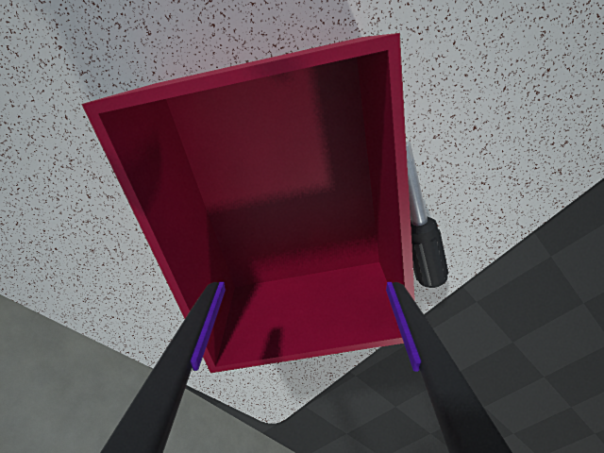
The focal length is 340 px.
Operator: How far away from the viewer does the spot at pixel x=517, y=125 sit? (Unit: centimeters) No need to be exact.
Robot: Seen from the camera, the spot at pixel x=517, y=125 lies at a depth of 20 cm.
Operator: Depth reading at the bin at x=275, y=195? (Unit: centimeters) No need to be exact.
Robot: From the viewpoint of this photo, the bin at x=275, y=195 is 21 cm away.
Operator: is the spot at pixel x=254, y=276 more distant from the lens than the spot at pixel x=194, y=195
Robot: yes
Operator: Does the screwdriver at x=424, y=234 lie beyond 10 cm of the camera?
Robot: yes
Operator: What's the distance between the spot at pixel x=514, y=92 and the screwdriver at x=424, y=234? (Unit: centimeters) No need to be exact.
Robot: The spot at pixel x=514, y=92 and the screwdriver at x=424, y=234 are 9 cm apart.
Operator: Let me know whether the spot at pixel x=389, y=411 is farther from the camera than 20 cm.
Robot: yes
